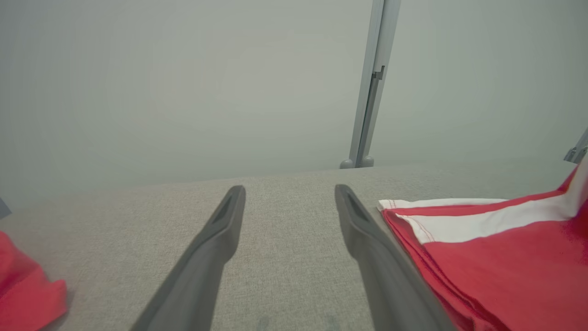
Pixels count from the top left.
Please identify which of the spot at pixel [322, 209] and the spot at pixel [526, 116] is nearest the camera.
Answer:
the spot at pixel [322, 209]
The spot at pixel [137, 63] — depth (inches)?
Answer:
around 18.3 inches
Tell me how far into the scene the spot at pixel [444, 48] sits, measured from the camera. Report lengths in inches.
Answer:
around 23.1 inches
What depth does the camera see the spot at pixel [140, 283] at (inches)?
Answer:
around 7.3 inches
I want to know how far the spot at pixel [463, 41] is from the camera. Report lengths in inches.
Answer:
around 23.0 inches
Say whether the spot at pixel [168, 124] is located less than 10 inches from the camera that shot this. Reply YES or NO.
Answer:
NO
